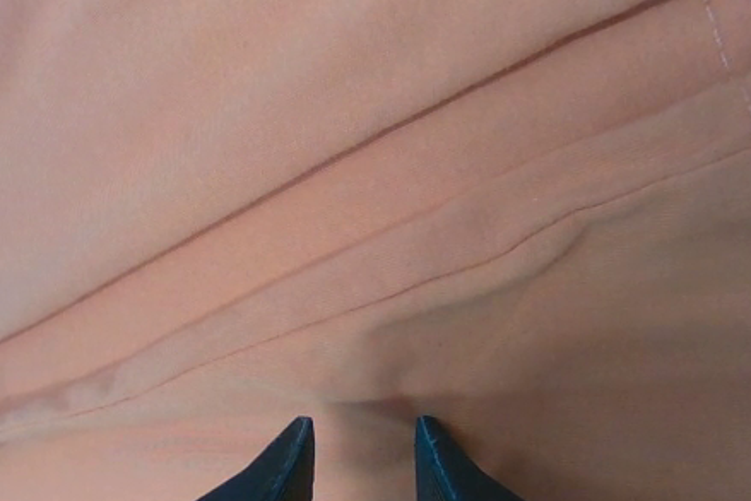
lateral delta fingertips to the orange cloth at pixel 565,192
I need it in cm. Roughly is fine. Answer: Right: 3 cm.
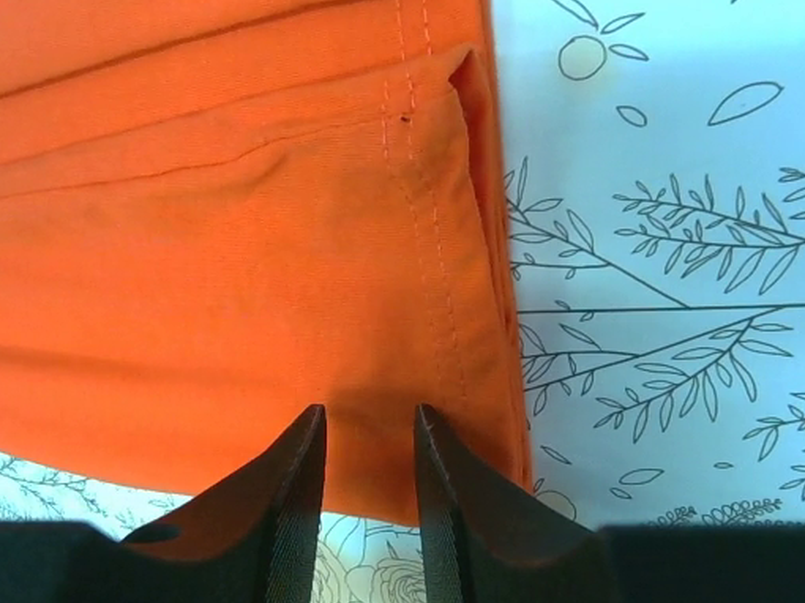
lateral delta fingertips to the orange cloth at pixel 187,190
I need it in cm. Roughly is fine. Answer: Left: 5 cm.
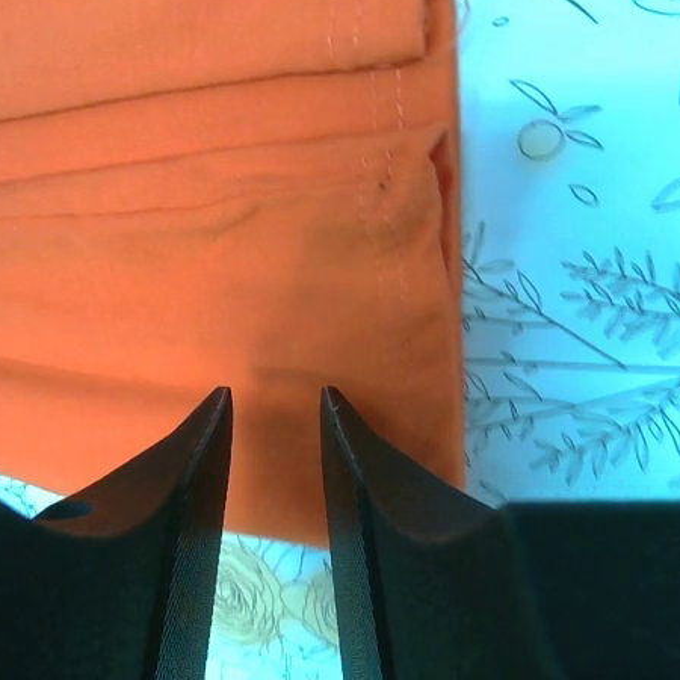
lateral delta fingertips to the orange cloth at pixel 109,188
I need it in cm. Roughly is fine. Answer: Left: 5 cm.
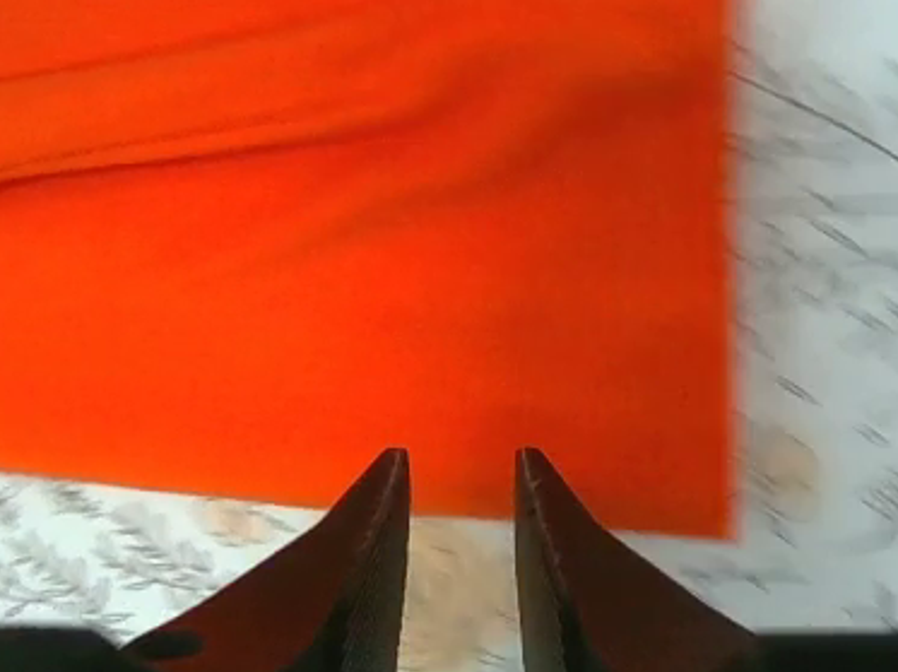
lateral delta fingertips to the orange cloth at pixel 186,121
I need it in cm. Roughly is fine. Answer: Left: 5 cm.
